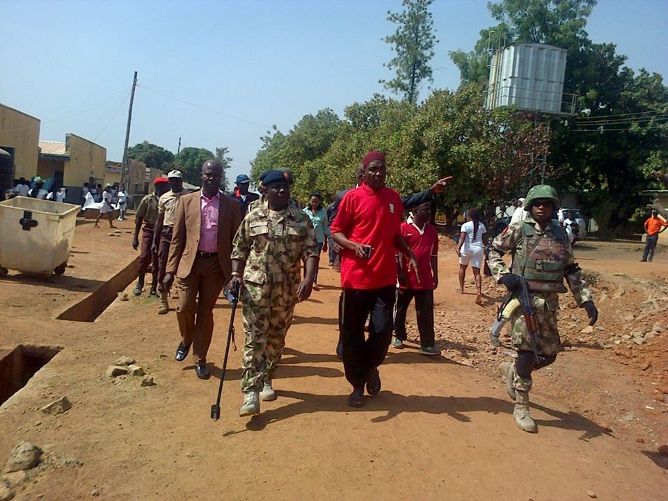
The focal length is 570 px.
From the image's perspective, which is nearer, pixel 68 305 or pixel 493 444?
pixel 493 444

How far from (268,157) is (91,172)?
2543cm

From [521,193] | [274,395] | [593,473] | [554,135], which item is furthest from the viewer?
[554,135]

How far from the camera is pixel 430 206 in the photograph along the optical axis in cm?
639

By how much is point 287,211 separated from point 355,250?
2.01 feet

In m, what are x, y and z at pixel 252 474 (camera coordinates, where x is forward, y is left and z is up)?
(3.30, 0.48, -1.30)

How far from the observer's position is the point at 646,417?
19.3ft

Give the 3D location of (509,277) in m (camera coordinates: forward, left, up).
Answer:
(4.20, -1.30, -0.20)

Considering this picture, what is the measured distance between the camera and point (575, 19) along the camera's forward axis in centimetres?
3403

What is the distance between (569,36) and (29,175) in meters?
30.6

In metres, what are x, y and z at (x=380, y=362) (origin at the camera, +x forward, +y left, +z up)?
(4.32, -0.35, -0.86)

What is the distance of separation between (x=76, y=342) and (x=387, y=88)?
3451cm

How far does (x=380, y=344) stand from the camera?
423 centimetres

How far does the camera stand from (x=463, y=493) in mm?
3232

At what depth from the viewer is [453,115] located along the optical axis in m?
20.9

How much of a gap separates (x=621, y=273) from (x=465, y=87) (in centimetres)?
1259

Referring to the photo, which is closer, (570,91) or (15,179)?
(15,179)

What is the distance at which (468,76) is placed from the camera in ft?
130

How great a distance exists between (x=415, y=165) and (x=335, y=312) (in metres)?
13.1

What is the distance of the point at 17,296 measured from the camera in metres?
7.99

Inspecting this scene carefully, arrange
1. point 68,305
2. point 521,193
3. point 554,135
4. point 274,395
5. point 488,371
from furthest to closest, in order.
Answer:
point 554,135, point 521,193, point 68,305, point 488,371, point 274,395

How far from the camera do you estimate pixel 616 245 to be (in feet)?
85.7

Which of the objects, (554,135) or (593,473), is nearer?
(593,473)
